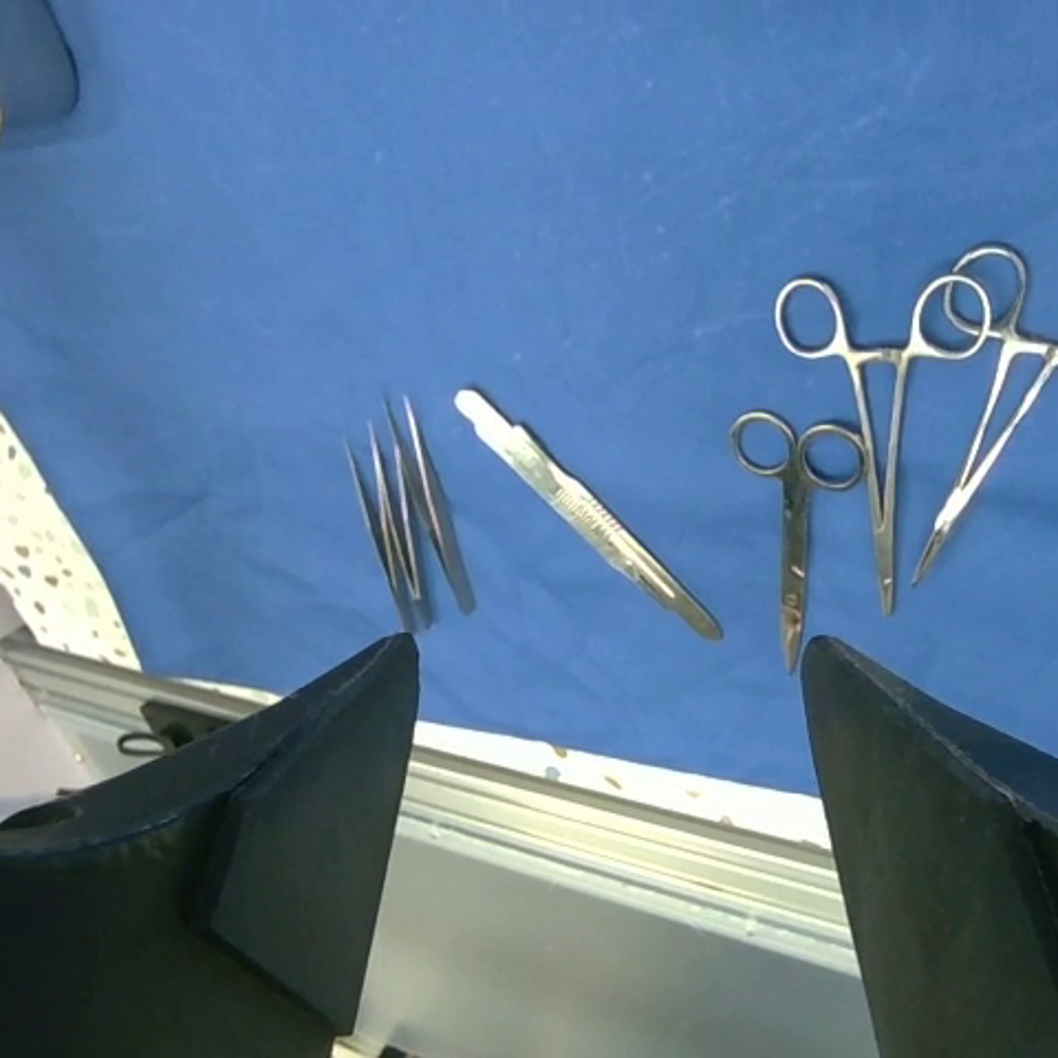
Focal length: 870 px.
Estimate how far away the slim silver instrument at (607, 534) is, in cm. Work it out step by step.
Physical span ≈ 16.2 cm
Opposite edges: (459, 391), (716, 639)
Apparent span = sqrt((716 - 459)^2 + (639 - 391)^2) = 357 px
Distance from the camera = focal length * physical span / apparent span = 870 * 16.2 / 357 = 39.5 cm
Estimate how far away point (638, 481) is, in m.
0.37
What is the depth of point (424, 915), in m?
0.71
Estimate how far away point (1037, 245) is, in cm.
26.2
